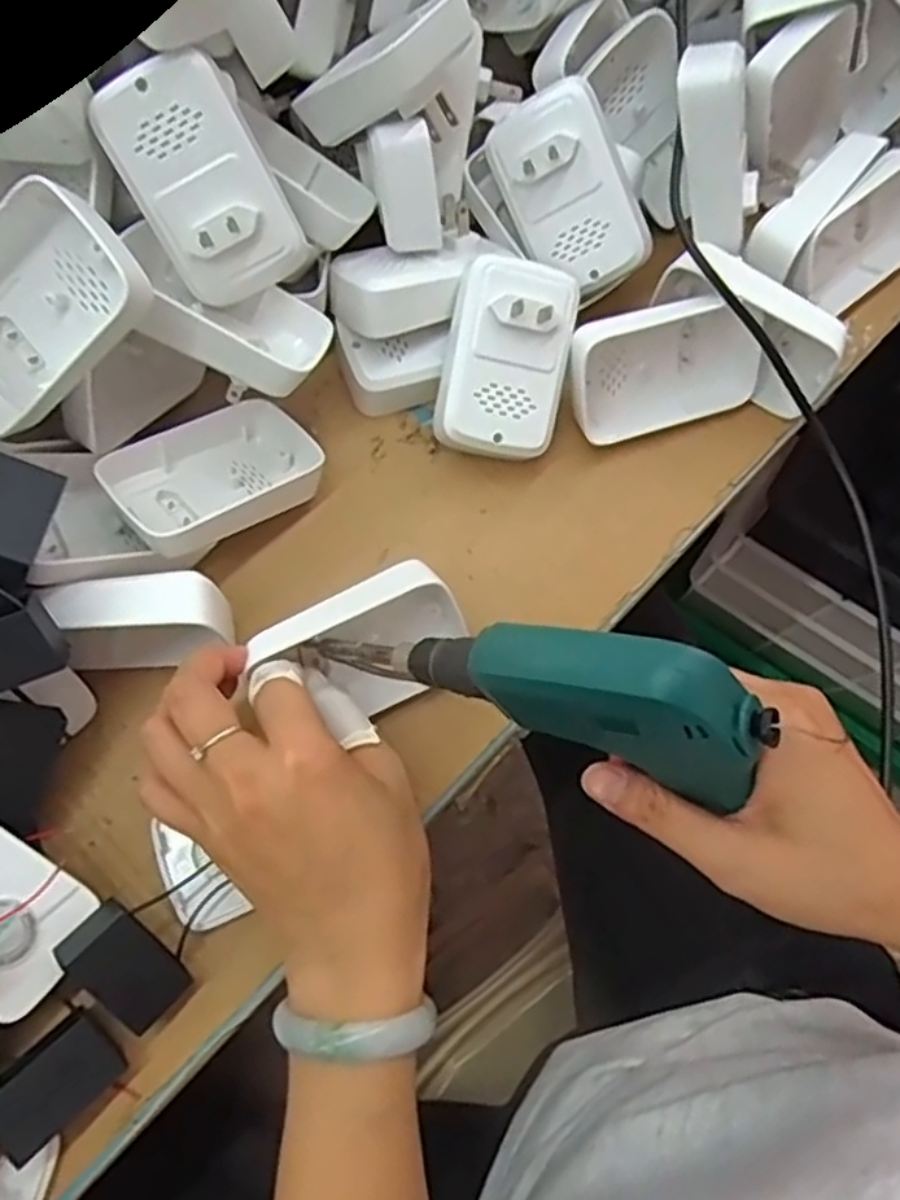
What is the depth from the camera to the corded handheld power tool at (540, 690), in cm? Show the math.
Edge pixels: (310, 641), (742, 809)
Actual size parallel to the image plane ~ 17.1 cm
Apparent size = sqrt((742 - 310)**2 + (809 - 641)**2) = 464 px
Focal length ~ 820 px
Distance = focal length * actual size / apparent size = 820 * 17.1 / 464 = 30.2 cm
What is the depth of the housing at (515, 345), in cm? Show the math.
Edge pixels: (525, 259), (486, 455)
Actual size parallel to the image plane ~ 9.7 cm
Apparent size = sqrt((525 - 486)**2 + (455 - 259)**2) = 200 px
Distance = focal length * actual size / apparent size = 820 * 9.7 / 200 = 39.8 cm
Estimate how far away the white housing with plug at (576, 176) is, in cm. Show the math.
Edge pixels: (528, 97), (606, 294)
Actual size parallel to the image plane ~ 10.5 cm
Apparent size = sqrt((606 - 528)**2 + (294 - 97)**2) = 212 px
Distance = focal length * actual size / apparent size = 820 * 10.5 / 212 = 40.6 cm
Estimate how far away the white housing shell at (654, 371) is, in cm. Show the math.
Edge pixels: (570, 397), (759, 347)
Actual size parallel to the image plane ~ 9.9 cm
Apparent size = sqrt((759 - 570)**2 + (397 - 347)**2) = 196 px
Distance = focal length * actual size / apparent size = 820 * 9.9 / 196 = 41.4 cm
